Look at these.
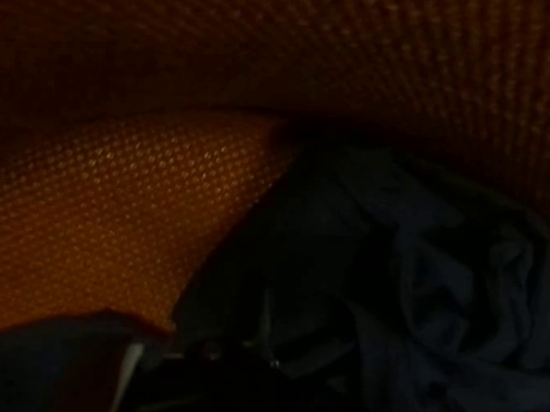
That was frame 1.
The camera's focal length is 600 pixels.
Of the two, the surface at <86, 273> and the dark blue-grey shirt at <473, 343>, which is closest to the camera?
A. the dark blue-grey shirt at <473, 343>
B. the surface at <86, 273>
A

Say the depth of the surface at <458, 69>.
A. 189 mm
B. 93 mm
A

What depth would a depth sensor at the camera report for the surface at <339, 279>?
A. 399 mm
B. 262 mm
B

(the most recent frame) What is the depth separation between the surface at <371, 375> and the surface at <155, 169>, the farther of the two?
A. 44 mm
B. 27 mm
A

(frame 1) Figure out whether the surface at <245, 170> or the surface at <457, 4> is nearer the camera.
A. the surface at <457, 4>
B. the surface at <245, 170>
A

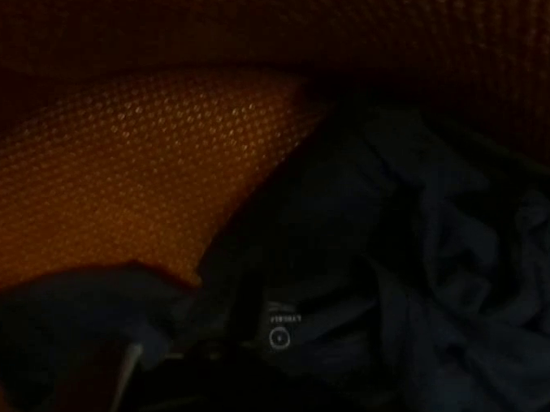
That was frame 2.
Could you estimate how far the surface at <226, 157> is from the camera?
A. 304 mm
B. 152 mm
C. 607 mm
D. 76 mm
A

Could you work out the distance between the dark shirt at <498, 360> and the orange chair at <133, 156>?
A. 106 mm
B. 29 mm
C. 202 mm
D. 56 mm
C

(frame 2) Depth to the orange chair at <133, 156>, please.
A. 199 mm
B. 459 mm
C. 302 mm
C

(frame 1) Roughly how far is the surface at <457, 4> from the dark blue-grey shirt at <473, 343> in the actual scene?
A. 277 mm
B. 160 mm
B

